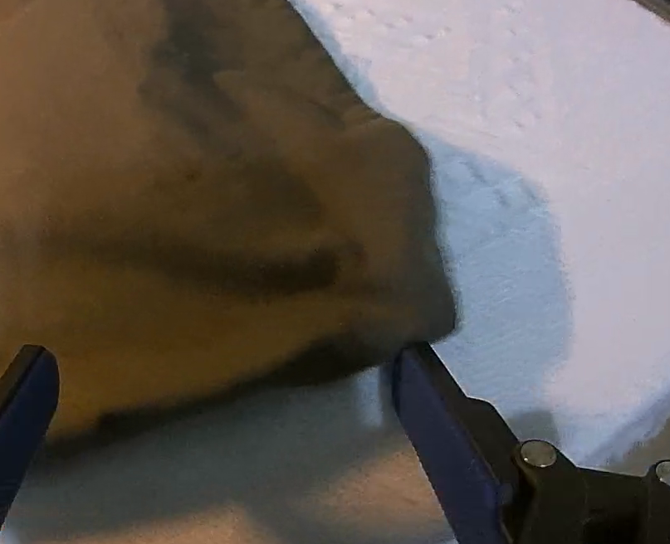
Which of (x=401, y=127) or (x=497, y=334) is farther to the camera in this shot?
(x=401, y=127)

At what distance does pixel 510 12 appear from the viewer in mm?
179

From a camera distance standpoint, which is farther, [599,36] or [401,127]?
[599,36]

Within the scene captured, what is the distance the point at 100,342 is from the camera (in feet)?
0.429

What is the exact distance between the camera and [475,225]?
0.139 m

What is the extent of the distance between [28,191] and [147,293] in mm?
71

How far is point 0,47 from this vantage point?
0.212 metres

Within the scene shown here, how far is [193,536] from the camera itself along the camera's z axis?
4.31 inches

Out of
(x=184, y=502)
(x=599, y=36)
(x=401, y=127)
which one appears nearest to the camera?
(x=184, y=502)

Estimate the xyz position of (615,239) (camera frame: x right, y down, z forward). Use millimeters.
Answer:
(81, -7, 131)

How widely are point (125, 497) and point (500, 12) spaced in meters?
0.212

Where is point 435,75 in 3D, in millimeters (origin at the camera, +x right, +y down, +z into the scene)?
(37, -67, 168)

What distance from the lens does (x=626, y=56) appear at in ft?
0.528

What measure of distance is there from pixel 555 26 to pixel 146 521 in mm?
215

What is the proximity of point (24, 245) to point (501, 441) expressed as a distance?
0.152 meters

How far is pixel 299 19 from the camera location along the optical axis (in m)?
0.187

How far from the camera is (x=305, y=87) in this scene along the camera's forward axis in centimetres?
16.8
